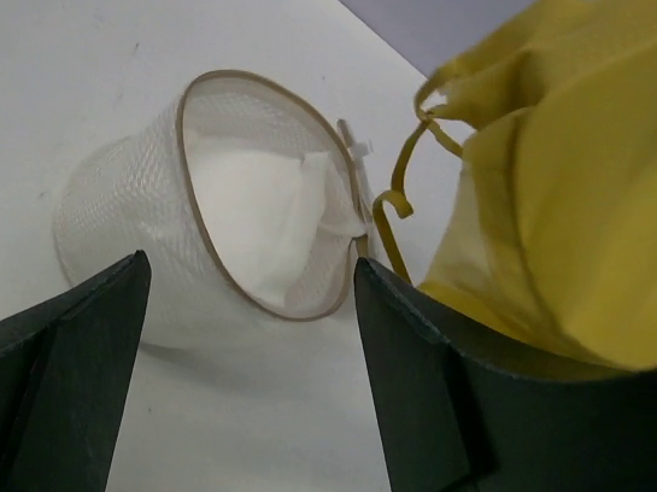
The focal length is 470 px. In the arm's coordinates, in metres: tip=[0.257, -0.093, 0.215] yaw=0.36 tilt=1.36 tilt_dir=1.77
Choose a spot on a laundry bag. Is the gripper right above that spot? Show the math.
Laundry bag: at (235, 191)
Spot straight below the gripper: (65, 342)
Error right in the picture: about 0.073 m
Error up in the picture: about 0.100 m
Picture right, in the arm's axes = (cos(yaw), sin(yaw)) = (cos(0.36), sin(0.36)) = (0.936, 0.352)
Picture up, in the arm's axes = (-sin(yaw), cos(yaw)) = (-0.352, 0.936)
Move = error right * picture right + error up * picture up = 0.073 * (0.936, 0.352) + 0.100 * (-0.352, 0.936) = (0.033, 0.119) m
Goal = tip + move = (0.257, -0.093) + (0.033, 0.119) = (0.290, 0.026) m
Distance to move = sqrt(0.033^2 + 0.119^2) = 0.123 m
Lined up (within 0.02 m)? 0.123 >= 0.02, so no
